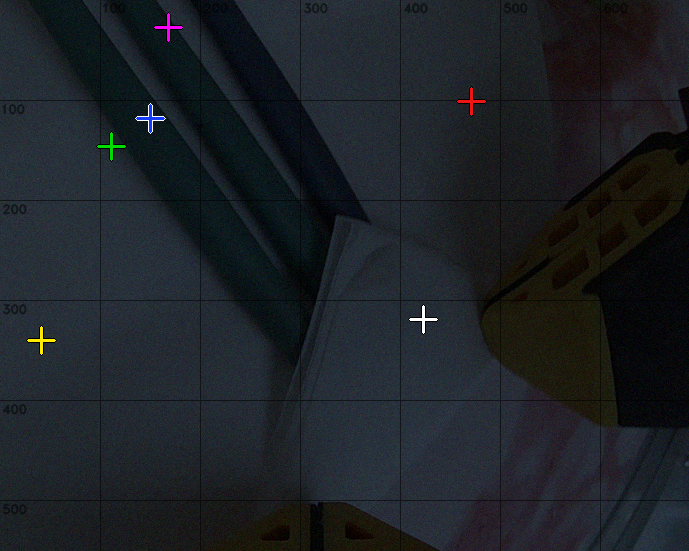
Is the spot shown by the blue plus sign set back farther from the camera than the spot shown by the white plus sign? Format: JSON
{"answer": false}
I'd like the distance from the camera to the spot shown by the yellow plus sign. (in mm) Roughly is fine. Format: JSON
{"answer_mm": 68}
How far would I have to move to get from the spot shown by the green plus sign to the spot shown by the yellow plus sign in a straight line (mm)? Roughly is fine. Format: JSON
{"answer_mm": 34}
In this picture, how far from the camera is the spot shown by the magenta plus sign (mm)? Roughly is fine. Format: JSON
{"answer_mm": 77}
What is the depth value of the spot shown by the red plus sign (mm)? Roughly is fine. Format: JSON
{"answer_mm": 126}
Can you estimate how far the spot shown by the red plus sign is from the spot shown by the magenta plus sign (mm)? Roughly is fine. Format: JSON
{"answer_mm": 82}
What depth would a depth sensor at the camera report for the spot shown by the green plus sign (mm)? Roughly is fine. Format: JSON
{"answer_mm": 75}
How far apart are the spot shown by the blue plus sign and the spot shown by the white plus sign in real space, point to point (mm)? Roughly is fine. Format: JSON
{"answer_mm": 70}
